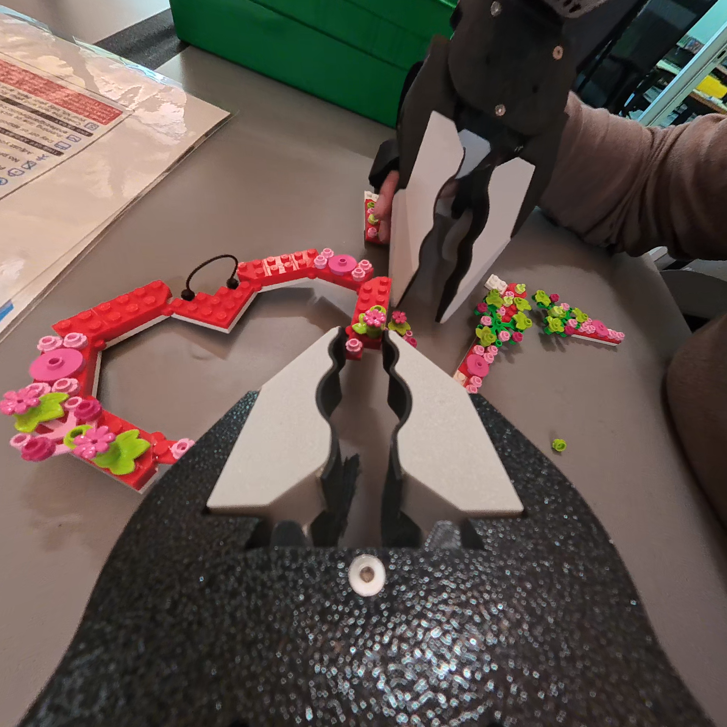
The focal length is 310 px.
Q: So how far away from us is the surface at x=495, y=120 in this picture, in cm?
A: Roughly 16.5 centimeters
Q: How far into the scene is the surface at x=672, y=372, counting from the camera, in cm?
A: Roughly 25.2 centimeters
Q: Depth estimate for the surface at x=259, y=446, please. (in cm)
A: Roughly 7.6 centimeters
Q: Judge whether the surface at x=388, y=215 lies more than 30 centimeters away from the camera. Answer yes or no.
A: No
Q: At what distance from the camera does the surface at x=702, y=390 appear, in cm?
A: Roughly 21.8 centimeters
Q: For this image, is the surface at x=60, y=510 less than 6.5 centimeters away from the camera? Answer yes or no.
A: No
